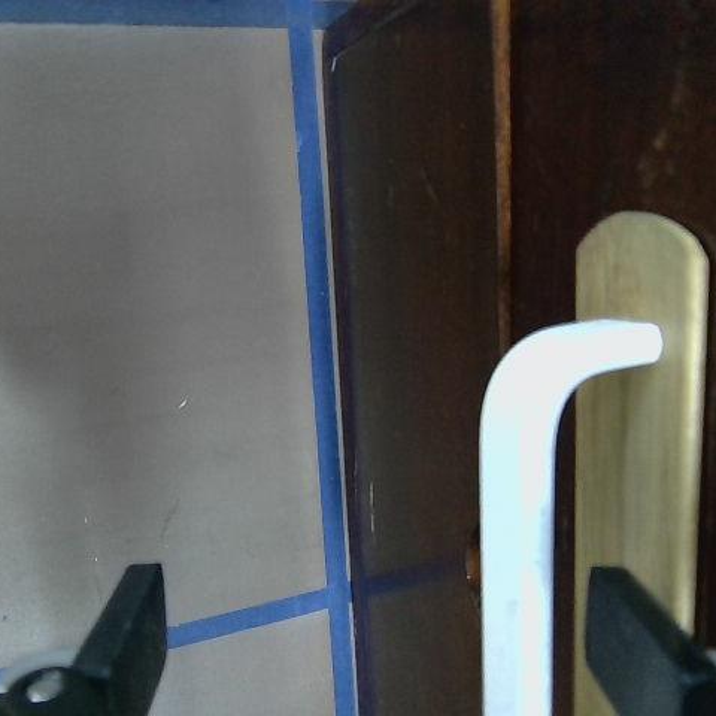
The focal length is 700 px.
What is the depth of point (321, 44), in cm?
26.8
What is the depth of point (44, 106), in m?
0.242
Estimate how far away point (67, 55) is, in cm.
24.1
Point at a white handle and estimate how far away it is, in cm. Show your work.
Position in the image: (536, 376)
Edges: (483, 666), (589, 321)
Size in the image = √((589 − 483)² + (666 − 321)²) = 361 px
True size ≈ 7.1 cm
Depth = focal length × true size ÷ size in the image = 700 × 7.1 ÷ 361 = 13.8 cm
